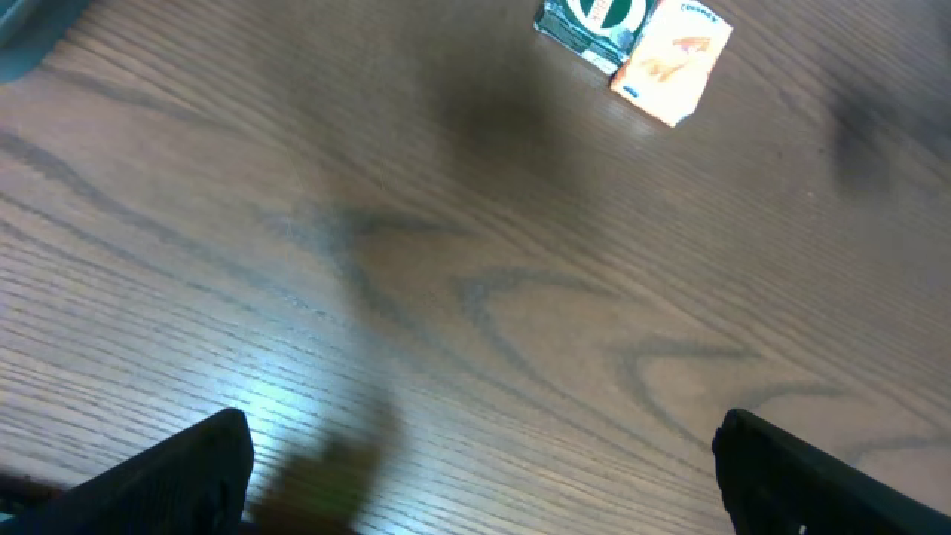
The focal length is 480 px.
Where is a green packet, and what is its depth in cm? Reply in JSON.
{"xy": [596, 27], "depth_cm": 29.2}
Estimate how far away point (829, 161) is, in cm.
36.4
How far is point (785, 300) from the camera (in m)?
0.346
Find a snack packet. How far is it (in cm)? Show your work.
Position in the image: (661, 79)
Edge pixels: (641, 38), (707, 78)
Apparent span = √((707 − 641)² + (78 − 38)²) = 77 px
Actual span ≈ 5.0 cm
Depth = focal length × actual span ÷ apparent span = 480 × 5.0 ÷ 77 = 31.2 cm
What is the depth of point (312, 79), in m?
0.271
